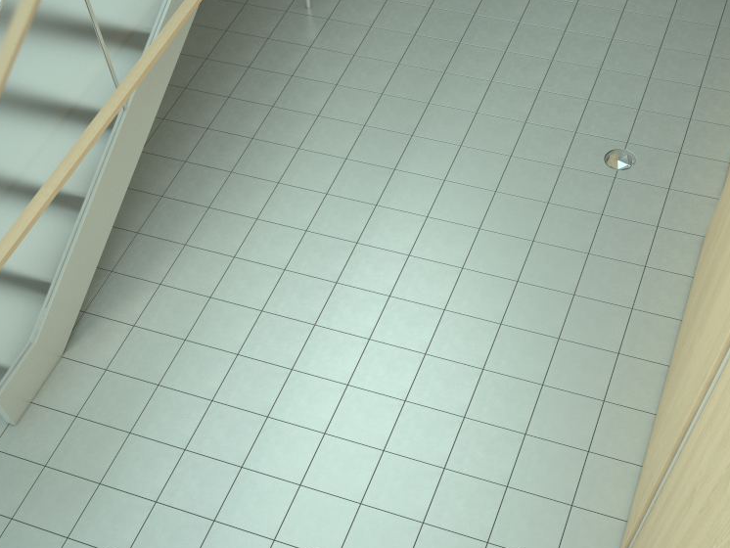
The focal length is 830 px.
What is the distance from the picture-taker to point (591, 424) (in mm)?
4166

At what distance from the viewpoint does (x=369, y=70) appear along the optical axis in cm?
622

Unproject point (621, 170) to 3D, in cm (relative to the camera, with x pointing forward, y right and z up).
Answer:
(541, 155, 59)

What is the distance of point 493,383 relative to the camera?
14.4ft

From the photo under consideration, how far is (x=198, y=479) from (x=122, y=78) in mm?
2197

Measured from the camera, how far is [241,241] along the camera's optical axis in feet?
17.1

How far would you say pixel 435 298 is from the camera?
4.80 m

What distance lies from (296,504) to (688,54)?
412cm

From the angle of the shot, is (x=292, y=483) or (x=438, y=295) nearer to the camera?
(x=292, y=483)

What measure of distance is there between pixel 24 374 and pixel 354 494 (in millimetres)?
1858

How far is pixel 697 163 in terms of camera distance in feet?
17.8

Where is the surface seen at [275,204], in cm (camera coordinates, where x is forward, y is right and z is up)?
(540, -54, 39)

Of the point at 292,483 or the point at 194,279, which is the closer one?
the point at 292,483

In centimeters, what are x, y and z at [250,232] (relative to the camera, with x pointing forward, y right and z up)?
(525, -68, 22)

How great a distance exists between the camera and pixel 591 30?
6361 mm

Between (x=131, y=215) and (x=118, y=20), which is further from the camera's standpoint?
(x=131, y=215)

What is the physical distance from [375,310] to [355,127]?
1.52 metres

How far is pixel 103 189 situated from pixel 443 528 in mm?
2625

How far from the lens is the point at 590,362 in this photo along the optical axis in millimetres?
4434

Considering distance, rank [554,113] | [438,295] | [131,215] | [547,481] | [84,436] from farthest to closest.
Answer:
1. [554,113]
2. [131,215]
3. [438,295]
4. [84,436]
5. [547,481]

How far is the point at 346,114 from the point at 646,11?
2.25m

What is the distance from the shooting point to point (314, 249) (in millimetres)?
5127

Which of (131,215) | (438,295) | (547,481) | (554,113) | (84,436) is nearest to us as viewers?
(547,481)
